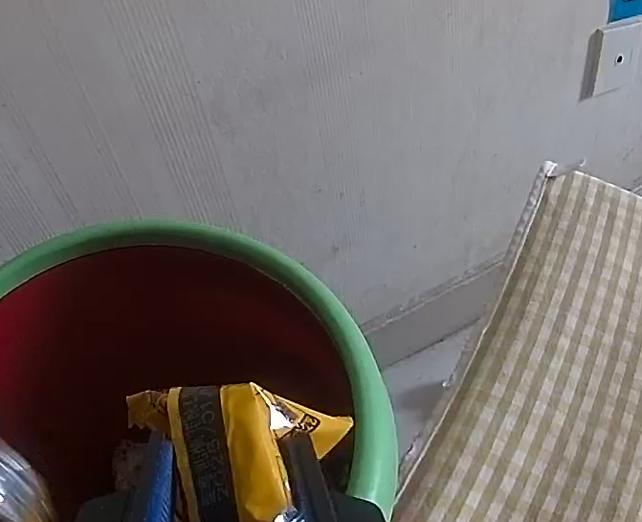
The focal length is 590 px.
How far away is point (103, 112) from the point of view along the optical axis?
1.224 ft

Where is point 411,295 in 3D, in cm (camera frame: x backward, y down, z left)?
(-70.6, 4.0, -11.0)

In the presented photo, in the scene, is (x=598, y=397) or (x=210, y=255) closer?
(x=598, y=397)

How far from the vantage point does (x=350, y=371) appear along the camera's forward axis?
21.6 cm

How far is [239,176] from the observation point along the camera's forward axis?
467 mm

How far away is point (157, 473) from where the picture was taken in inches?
3.76

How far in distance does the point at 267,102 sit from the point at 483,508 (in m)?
0.327

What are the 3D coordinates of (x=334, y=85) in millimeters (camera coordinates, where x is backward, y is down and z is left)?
(-453, -138, -13)

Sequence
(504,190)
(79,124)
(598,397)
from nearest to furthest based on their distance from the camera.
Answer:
(598,397)
(79,124)
(504,190)

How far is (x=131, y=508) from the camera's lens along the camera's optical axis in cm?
8.5

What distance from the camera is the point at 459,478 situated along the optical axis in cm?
21.6

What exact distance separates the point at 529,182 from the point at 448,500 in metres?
0.535

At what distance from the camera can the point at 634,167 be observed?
78.4 centimetres

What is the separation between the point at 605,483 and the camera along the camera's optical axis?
20.8cm

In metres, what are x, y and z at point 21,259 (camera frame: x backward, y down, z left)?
(-0.277, -0.003, 0.154)

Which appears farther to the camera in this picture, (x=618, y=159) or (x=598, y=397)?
(x=618, y=159)

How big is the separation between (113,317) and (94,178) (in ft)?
0.442

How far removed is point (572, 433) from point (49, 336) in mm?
275

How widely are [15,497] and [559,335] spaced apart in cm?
24.3

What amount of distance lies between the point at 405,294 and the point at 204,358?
402mm

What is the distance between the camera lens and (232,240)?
0.894ft

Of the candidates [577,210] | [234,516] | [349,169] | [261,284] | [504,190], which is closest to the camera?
[234,516]

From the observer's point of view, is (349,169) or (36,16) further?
(349,169)
